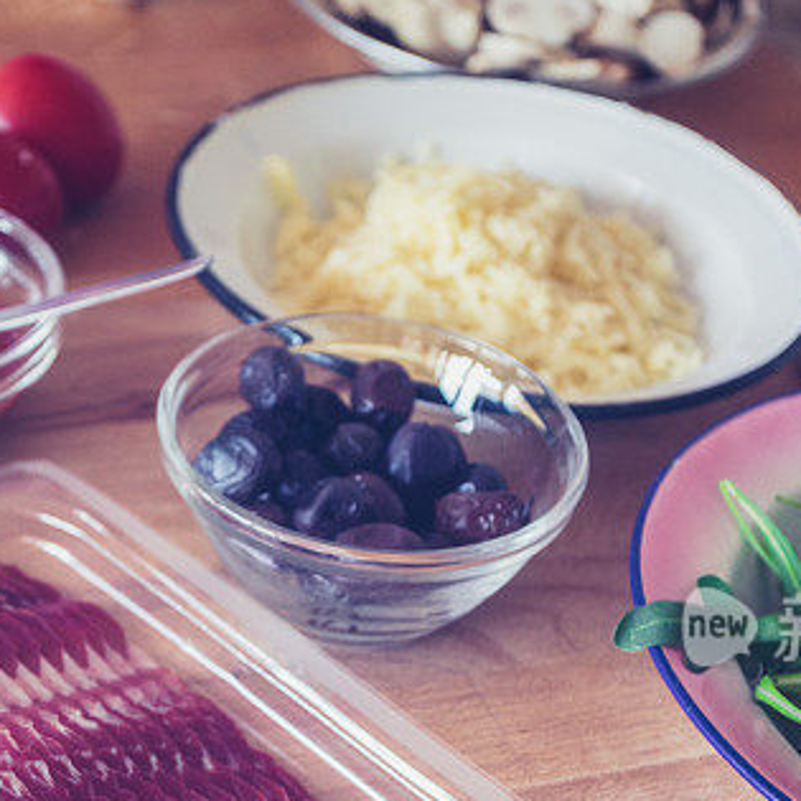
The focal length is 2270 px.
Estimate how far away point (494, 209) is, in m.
0.669
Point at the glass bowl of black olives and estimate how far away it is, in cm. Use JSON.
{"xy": [367, 466], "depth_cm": 57.7}
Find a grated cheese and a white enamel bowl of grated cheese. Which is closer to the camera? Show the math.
Grated cheese: pixel (494, 270), depth ≈ 65.3 cm
White enamel bowl of grated cheese: pixel (527, 141), depth ≈ 75.0 cm
Compare the depths: 65.3 < 75.0
Closer to the camera: grated cheese
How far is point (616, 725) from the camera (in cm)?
58.6
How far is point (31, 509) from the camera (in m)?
0.604
